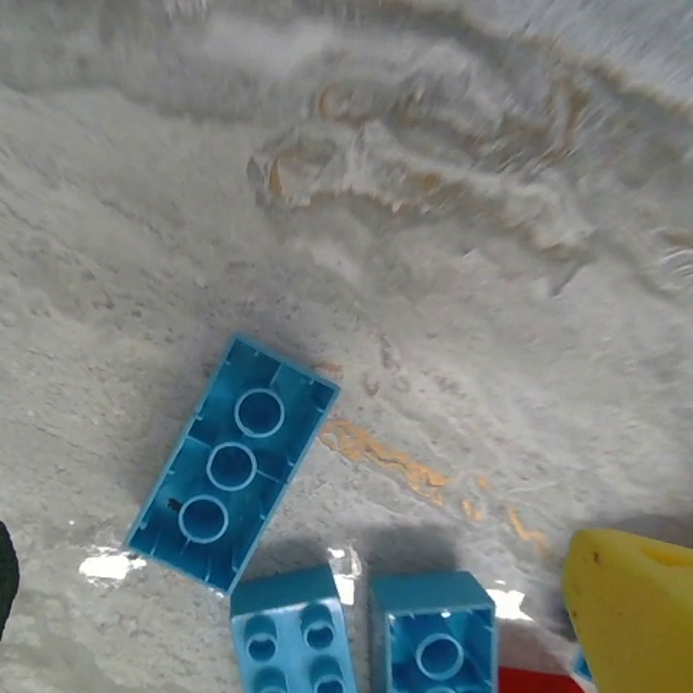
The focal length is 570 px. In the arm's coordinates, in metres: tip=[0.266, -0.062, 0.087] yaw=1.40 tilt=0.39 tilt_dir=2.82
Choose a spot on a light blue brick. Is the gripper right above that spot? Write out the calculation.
Light blue brick: at (233, 462)
Going straight down, the gripper lands at: (269, 462)
Offset right in the picture: about -0.010 m
Offset up in the picture: about 0.000 m
Picture right, in the arm's axes = (cos(yaw), sin(yaw)) = (cos(1.40), sin(1.40)) = (0.170, 0.985)
Picture up, in the arm's axes = (-sin(yaw), cos(yaw)) = (-0.985, 0.170)
Move = offset right * picture right + offset up * picture up = -0.010 * (0.170, 0.985) + 0.000 * (-0.985, 0.170) = (-0.002, -0.010) m
New position = tip + move = (0.266, -0.062) + (-0.002, -0.010) = (0.264, -0.072) m
Distance to move = sqrt((-0.002)^2 + (-0.010)^2) = 0.010 m
Lined up (within 0.02 m)? 0.010 < 0.02, so yes
